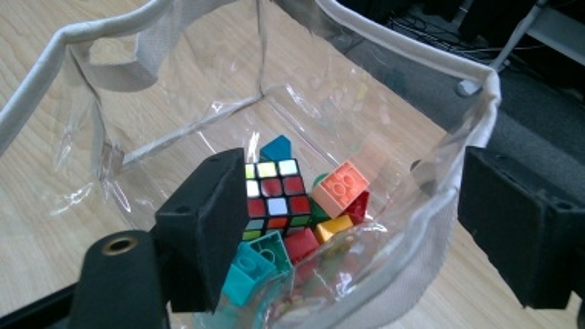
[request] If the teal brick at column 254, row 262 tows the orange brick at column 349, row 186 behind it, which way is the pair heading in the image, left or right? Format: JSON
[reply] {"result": "left"}
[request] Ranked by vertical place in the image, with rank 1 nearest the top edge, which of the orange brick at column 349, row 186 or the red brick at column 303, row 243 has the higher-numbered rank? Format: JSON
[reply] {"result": "the red brick"}
